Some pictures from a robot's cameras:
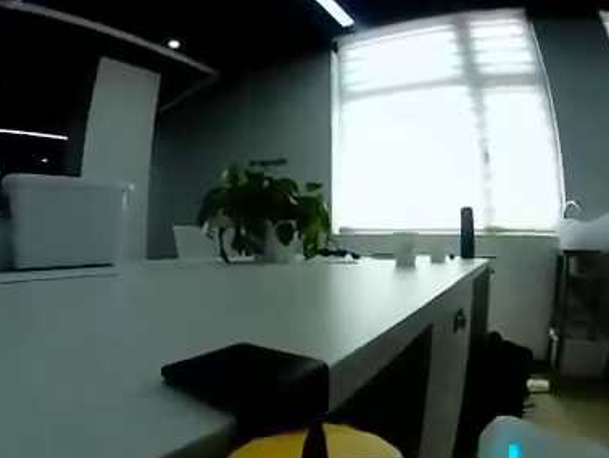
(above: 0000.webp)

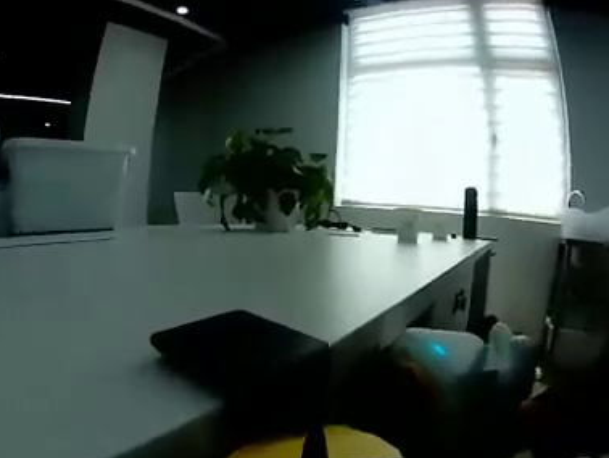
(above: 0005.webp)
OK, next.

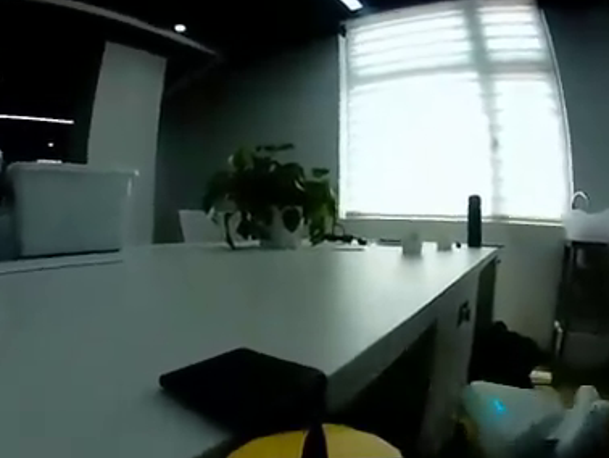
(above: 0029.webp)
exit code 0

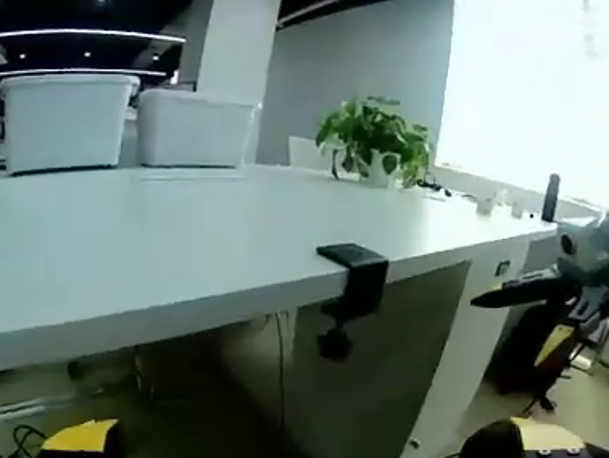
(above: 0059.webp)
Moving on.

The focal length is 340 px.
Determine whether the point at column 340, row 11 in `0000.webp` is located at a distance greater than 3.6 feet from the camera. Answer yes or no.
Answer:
yes
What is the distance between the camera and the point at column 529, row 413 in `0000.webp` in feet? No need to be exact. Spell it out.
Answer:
four feet
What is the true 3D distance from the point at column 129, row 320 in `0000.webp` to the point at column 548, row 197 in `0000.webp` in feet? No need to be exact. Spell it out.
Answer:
eight feet
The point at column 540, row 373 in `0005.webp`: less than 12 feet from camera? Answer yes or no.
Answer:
yes
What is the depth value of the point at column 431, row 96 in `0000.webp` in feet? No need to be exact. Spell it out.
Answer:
eight feet
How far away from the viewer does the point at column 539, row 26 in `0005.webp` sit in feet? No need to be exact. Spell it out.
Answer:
six feet
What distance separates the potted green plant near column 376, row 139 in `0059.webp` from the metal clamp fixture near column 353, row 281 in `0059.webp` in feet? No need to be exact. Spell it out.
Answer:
three feet
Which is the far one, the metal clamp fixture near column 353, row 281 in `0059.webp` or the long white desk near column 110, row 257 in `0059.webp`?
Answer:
the metal clamp fixture
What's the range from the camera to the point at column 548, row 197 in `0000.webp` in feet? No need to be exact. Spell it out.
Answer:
six feet
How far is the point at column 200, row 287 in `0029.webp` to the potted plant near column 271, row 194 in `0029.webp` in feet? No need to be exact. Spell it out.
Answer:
two feet
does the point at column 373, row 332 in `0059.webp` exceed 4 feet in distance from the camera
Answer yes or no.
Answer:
no
